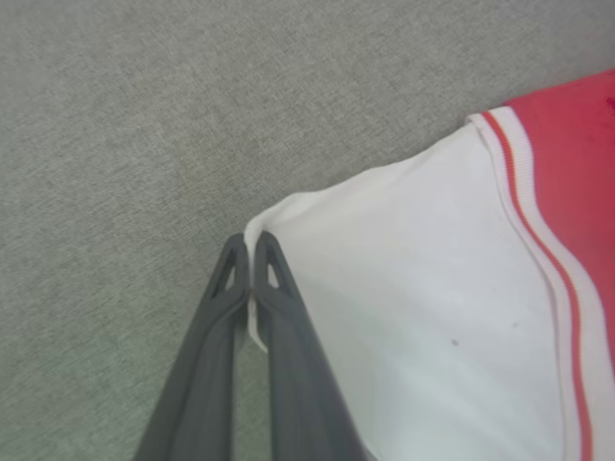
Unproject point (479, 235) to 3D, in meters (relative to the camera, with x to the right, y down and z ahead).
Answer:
(0.067, 0.002, 0.142)

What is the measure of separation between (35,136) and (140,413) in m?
0.13

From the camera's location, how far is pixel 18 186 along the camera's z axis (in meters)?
0.13

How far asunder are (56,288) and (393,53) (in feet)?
0.58

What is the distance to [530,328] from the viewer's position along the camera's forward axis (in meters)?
0.14

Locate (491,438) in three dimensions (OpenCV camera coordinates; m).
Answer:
(0.064, 0.073, 0.128)

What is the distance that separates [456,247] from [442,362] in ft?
0.14

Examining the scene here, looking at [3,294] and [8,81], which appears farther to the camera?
[8,81]

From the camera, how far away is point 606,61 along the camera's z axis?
0.17 metres

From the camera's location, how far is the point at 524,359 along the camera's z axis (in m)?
0.13

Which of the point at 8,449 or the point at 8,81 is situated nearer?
the point at 8,449

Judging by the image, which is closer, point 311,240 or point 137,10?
point 311,240

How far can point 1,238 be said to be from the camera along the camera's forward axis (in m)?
0.13

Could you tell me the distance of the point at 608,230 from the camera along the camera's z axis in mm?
146

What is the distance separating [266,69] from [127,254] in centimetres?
10.1

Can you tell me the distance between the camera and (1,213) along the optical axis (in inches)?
5.16

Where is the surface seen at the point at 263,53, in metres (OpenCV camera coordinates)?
(-0.020, -0.082, 0.155)

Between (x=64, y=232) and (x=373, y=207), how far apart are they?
0.414ft

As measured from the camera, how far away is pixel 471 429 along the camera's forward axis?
0.418 ft

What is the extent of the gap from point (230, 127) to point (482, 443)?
0.15m

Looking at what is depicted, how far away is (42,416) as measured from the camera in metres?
0.12
